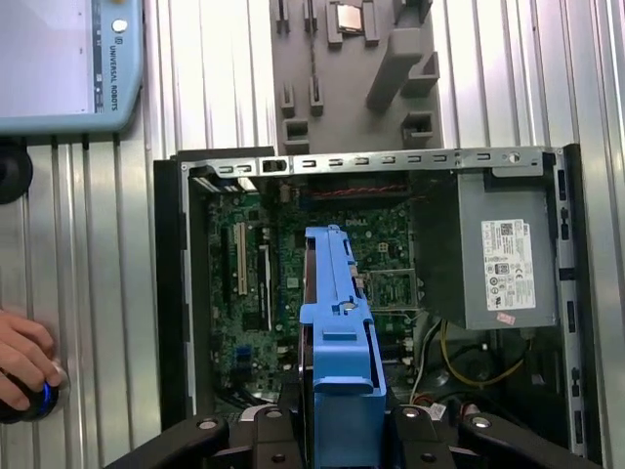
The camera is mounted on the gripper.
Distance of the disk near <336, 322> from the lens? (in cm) approximately 13.3 centimetres
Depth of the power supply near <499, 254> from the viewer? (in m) approximately 0.334 metres
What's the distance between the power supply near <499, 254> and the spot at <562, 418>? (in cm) approximately 14.9 centimetres
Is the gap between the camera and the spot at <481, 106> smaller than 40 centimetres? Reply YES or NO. NO
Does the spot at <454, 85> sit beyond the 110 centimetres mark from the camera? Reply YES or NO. NO
